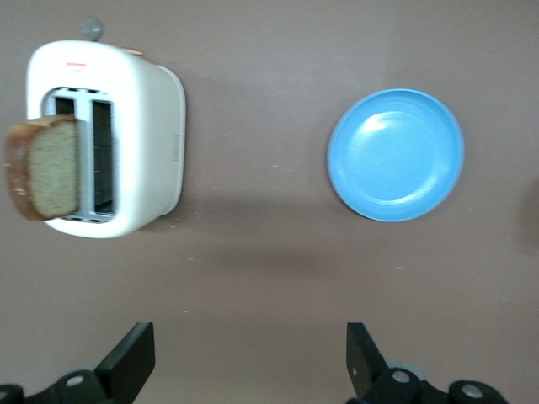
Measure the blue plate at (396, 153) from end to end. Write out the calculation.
Physical size: about 20.2 cm
Opposite edges: (328, 155), (463, 155)
Apparent size = 463 - 328 = 135 px
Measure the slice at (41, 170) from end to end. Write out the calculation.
Physical size: about 10.2 cm
Opposite edges: (41, 118), (41, 220)
Apparent size = 220 - 118 = 102 px
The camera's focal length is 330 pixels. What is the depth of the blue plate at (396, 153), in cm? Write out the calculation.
Depth = focal length * physical size / apparent size = 330 * 20.2 / 135 = 49.4 cm
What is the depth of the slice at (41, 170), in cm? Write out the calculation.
Depth = focal length * physical size / apparent size = 330 * 10.2 / 102 = 33.0 cm
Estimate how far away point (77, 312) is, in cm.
59.2
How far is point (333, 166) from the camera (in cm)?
49.9
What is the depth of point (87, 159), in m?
0.368
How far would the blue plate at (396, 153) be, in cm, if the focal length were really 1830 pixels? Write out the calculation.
Depth = focal length * physical size / apparent size = 1830 * 20.2 / 135 = 273.8 cm
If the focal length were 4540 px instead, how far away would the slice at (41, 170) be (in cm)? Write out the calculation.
Depth = focal length * physical size / apparent size = 4540 * 10.2 / 102 = 454.0 cm
